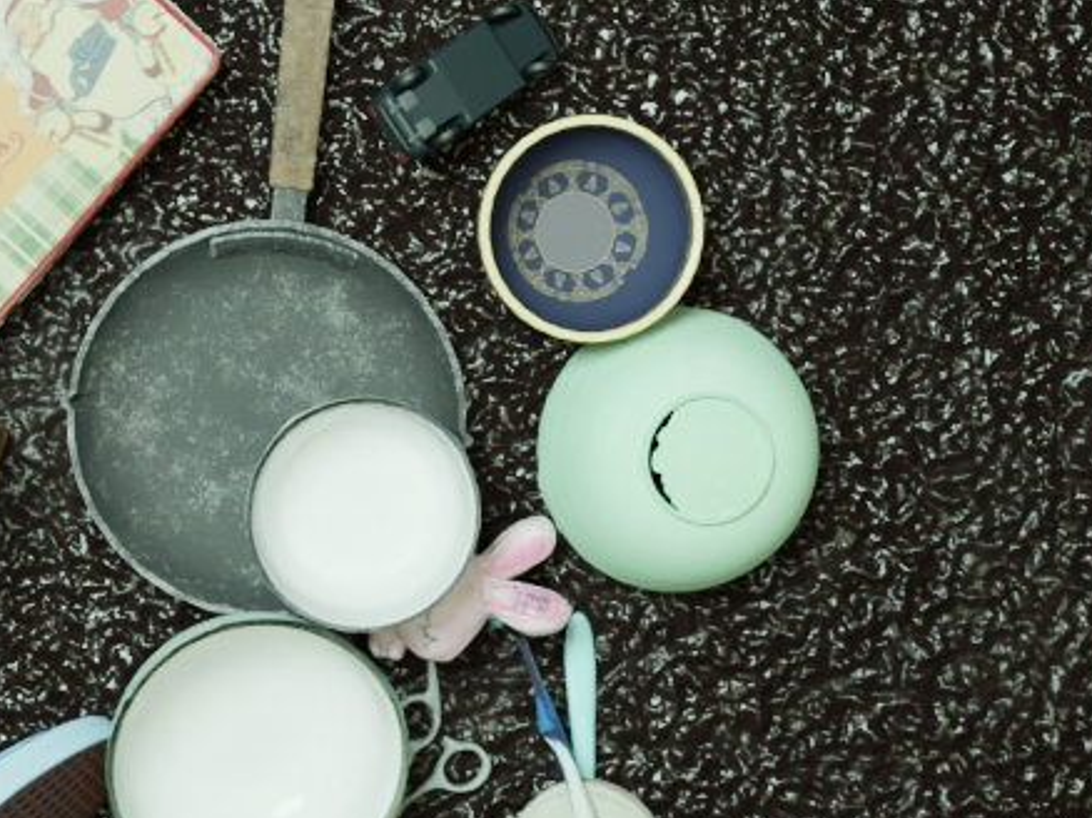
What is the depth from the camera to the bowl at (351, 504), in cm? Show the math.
Edge pixels: (364, 401), (364, 633)
Actual size across the view: about 11.5 cm
Size in the image = 633 - 401 = 232 px
Focal length: about 2290 px
Depth = focal length * actual size / size in the image = 2290 * 11.5 / 232 = 113.5 cm
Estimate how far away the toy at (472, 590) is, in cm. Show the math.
Edge pixels: (368, 651), (568, 600)
Actual size across the view: about 10.6 cm
Size in the image = sqrt((568 - 368)^2 + (651 - 600)^2) = 206 px
Depth = focal length * actual size / size in the image = 2290 * 10.6 / 206 = 117.8 cm
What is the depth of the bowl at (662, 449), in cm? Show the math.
Edge pixels: (537, 449), (821, 449)
Actual size across the view: about 14.6 cm
Size in the image = 821 - 537 = 284 px
Depth = focal length * actual size / size in the image = 2290 * 14.6 / 284 = 117.7 cm
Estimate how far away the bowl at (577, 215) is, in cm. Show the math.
Edge pixels: (590, 114), (590, 344)
Actual size across the view: about 11.7 cm
Size in the image = 344 - 114 = 230 px
Depth = focal length * actual size / size in the image = 2290 * 11.7 / 230 = 116.5 cm
